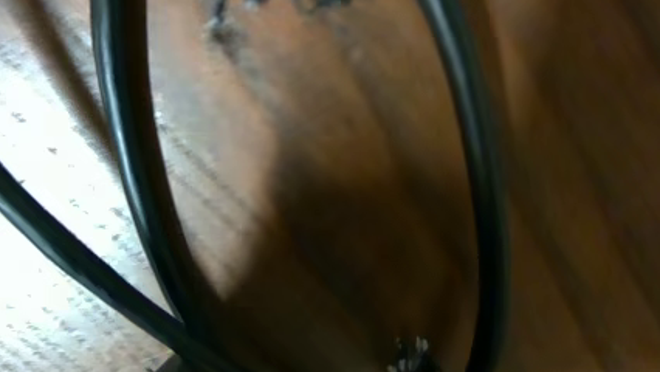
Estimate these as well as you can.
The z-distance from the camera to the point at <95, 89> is 7.6 centimetres.
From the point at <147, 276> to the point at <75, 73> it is 3.6 centimetres.
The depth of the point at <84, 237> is 8.3 centimetres.
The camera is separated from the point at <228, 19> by 7.5 centimetres.
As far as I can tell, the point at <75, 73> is 7.5 centimetres from the camera.
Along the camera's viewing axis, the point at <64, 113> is 7.7 centimetres out.
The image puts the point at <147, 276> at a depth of 8.6 centimetres.
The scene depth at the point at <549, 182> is 8.6 centimetres.
